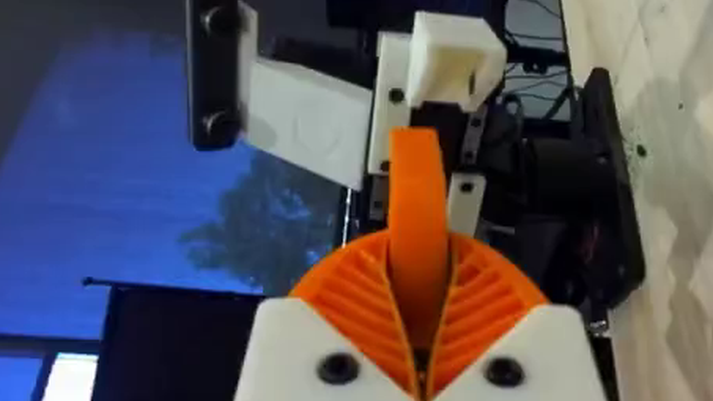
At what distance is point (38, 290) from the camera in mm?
2507

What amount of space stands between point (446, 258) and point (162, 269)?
8.329ft

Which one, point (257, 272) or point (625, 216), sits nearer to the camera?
point (625, 216)

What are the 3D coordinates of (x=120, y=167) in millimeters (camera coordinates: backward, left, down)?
(-2694, 1053, -147)

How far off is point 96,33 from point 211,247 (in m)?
1.223

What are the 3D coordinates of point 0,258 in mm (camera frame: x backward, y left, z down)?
(-2547, 1482, 246)

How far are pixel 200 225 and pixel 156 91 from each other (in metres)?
0.704

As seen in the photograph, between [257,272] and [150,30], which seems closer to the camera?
[257,272]

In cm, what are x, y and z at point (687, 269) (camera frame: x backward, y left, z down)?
(-33.2, -20.0, 4.2)

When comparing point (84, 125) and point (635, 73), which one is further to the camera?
point (84, 125)

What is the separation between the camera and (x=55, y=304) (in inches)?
98.02

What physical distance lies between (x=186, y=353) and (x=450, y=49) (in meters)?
1.711

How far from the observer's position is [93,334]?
245.4 centimetres

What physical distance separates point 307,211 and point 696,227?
2.358 m

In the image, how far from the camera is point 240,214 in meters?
2.640

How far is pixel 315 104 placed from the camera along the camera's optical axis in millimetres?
344

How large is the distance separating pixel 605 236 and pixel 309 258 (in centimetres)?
218.9

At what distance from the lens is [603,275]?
1.402ft

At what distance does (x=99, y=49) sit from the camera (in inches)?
113.41

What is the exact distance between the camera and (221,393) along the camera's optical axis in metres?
1.744

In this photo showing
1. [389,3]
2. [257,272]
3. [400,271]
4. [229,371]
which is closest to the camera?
[400,271]

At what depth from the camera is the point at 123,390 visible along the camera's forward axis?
5.701 feet

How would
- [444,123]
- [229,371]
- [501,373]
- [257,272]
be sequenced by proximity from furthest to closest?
1. [257,272]
2. [229,371]
3. [444,123]
4. [501,373]
